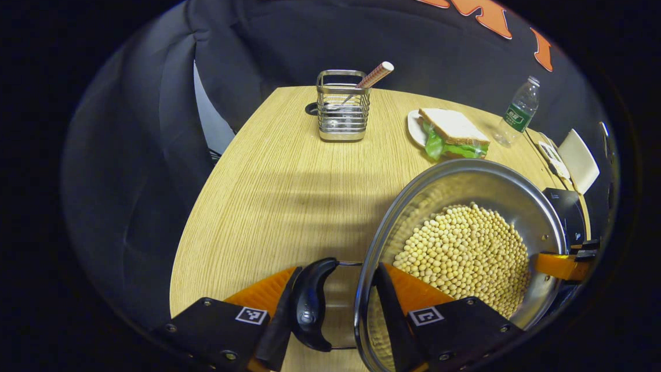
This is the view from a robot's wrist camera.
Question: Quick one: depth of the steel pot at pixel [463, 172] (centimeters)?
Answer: 15.4 centimeters

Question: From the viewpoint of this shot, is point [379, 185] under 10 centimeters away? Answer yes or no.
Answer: no

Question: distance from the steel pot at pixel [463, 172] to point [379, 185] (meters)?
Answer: 0.106 meters

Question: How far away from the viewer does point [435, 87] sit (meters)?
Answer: 0.400 meters

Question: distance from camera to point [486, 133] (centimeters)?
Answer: 30.7 centimeters

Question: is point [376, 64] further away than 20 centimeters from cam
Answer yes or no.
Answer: yes

